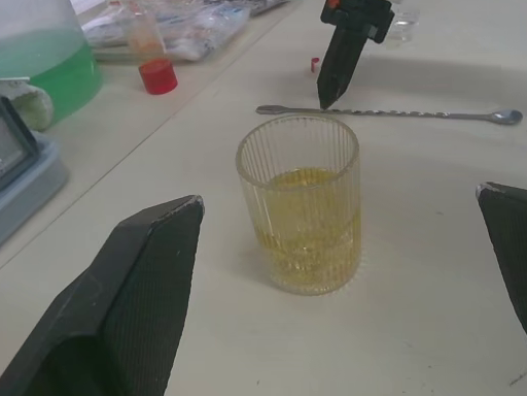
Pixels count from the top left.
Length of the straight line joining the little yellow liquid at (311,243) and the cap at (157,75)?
Around 31.1 cm.
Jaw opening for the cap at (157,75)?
Around 3.5 cm.
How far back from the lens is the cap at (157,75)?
Around 44.8 cm.
